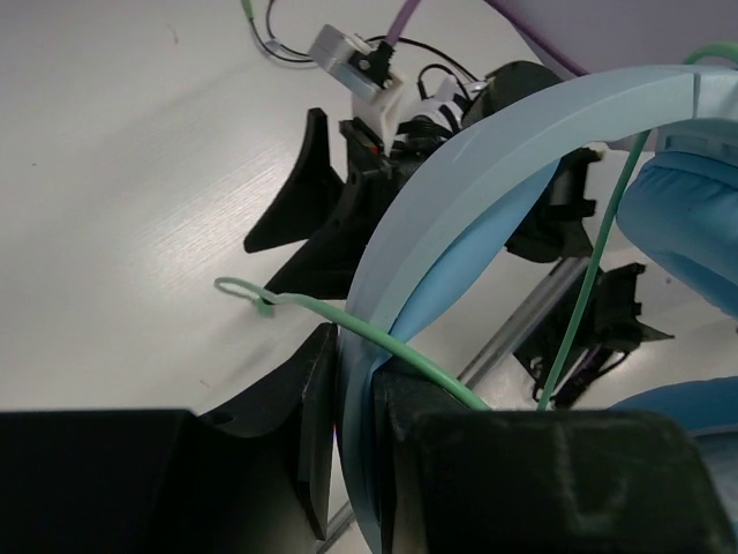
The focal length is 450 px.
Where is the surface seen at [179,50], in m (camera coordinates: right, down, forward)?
(-0.219, -0.264, 0.506)

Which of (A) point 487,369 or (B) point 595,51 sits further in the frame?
(B) point 595,51

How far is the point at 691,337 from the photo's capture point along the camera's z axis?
682 millimetres

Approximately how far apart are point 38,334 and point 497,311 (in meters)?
0.493

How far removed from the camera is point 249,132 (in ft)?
1.688

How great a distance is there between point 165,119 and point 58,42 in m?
0.127

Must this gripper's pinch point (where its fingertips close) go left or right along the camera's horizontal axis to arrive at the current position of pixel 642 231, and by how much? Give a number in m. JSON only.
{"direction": "right", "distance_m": 0.089}

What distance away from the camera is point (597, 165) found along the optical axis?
325mm

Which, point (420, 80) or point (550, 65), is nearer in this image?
point (420, 80)

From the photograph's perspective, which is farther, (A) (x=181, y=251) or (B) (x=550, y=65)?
(B) (x=550, y=65)

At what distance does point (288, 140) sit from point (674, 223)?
467 millimetres

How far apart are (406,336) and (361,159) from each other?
0.646 ft

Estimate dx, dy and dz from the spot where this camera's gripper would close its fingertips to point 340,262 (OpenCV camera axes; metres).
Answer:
(-0.016, -0.030, 0.159)

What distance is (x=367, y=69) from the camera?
0.265 m

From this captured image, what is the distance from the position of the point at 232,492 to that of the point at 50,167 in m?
0.514

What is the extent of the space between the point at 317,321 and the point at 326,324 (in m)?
0.353

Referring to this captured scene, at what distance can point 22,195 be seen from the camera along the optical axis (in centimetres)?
42.3

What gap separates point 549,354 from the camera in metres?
0.579

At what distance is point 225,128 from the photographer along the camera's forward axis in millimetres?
505

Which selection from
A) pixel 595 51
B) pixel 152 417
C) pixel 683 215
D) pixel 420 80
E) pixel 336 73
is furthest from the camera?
pixel 595 51

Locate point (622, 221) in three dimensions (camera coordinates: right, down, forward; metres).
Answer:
(0.081, -0.020, 0.145)

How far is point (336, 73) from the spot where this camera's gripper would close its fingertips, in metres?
0.181

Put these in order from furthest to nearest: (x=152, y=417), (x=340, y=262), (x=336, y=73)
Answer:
(x=340, y=262) > (x=336, y=73) > (x=152, y=417)

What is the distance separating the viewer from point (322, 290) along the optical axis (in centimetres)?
32.0

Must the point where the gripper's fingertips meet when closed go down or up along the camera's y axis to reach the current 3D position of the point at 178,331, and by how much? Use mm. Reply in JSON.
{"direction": "down", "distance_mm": 31}

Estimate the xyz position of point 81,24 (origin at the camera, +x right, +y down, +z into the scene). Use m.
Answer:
(-0.310, -0.275, 0.475)

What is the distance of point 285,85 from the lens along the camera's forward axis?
0.542m
